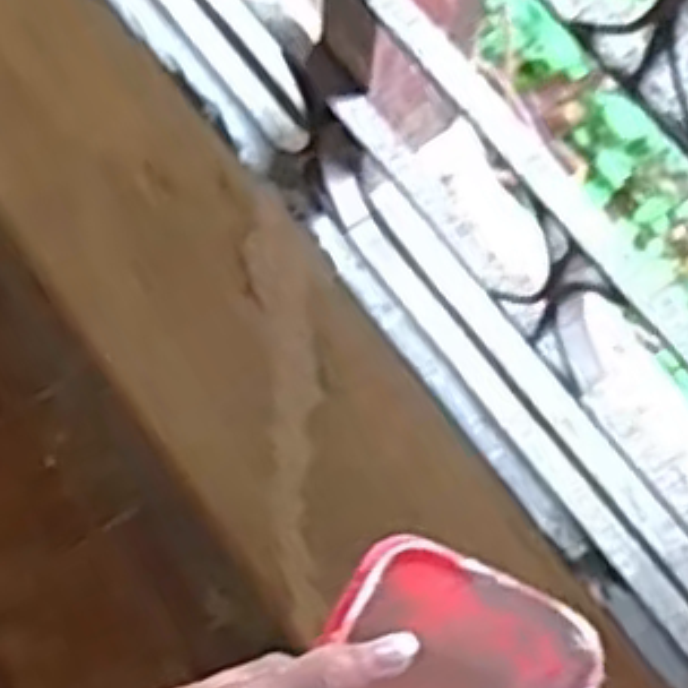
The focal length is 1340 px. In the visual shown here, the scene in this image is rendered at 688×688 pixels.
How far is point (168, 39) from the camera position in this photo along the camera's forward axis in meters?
0.931

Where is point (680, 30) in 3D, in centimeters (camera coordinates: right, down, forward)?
(11.3, -10.5, 47.2)

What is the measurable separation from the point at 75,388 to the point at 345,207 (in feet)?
2.986

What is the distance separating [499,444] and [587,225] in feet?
0.698

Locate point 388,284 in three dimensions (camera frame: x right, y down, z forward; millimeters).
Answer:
(26, -36, 813)

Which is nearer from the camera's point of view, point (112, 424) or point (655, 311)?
point (655, 311)

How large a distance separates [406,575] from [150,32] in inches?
20.78

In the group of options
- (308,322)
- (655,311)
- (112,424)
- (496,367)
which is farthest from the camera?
(112,424)

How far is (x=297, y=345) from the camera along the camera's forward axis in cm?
95.1

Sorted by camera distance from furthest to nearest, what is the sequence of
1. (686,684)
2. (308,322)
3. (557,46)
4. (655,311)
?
(557,46)
(308,322)
(686,684)
(655,311)

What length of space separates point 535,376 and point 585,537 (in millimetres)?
106

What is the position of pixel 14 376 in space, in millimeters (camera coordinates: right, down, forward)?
(-415, 41, 1669)

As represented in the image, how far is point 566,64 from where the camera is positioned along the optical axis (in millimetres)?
1839

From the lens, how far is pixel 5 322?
1680 mm

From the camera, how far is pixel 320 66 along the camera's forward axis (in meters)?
0.751

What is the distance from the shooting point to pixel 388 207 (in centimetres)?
85.4

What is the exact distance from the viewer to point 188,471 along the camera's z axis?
1.309 meters

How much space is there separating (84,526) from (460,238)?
1.007 m

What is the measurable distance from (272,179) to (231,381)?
0.399 meters

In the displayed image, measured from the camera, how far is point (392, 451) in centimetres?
108.6

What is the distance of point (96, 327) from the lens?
54.92 inches

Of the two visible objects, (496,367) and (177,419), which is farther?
(177,419)

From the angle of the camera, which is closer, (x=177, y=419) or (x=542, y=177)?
(x=542, y=177)
